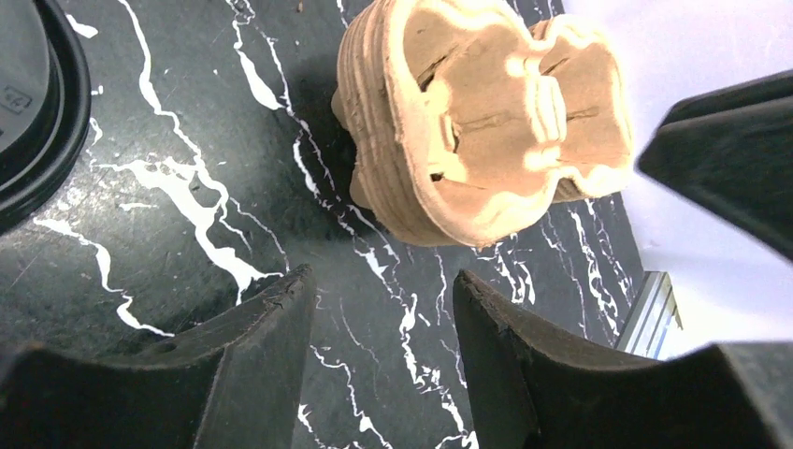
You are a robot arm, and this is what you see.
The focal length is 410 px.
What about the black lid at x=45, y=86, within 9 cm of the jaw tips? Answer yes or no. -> No.
